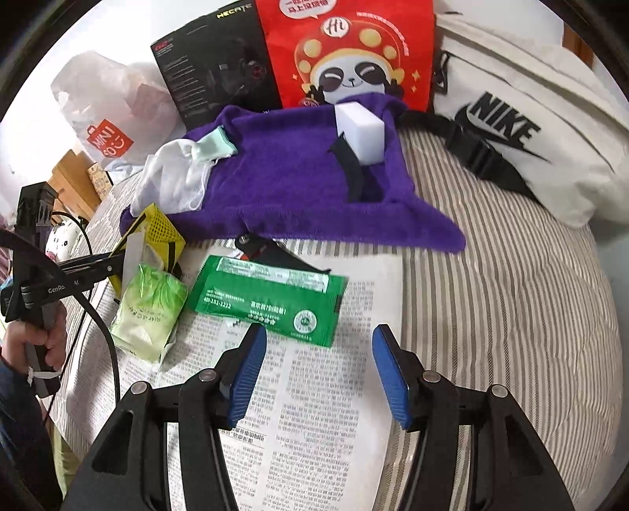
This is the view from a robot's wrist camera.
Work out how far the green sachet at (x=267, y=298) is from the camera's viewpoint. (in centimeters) About 18.2 cm.
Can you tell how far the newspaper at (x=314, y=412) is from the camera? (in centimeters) About 13.7 cm.
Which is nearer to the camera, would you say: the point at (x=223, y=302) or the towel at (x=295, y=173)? The point at (x=223, y=302).
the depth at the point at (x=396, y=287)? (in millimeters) About 170 mm.
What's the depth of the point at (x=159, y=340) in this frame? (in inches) About 6.3 in.
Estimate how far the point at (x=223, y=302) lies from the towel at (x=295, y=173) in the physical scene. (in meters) About 0.163 m.
